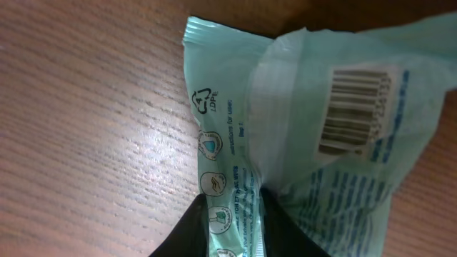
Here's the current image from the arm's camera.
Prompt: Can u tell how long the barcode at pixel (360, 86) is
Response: 3.1 centimetres

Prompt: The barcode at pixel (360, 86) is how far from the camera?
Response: 8.3 centimetres

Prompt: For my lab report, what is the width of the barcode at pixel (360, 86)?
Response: 2.1 centimetres

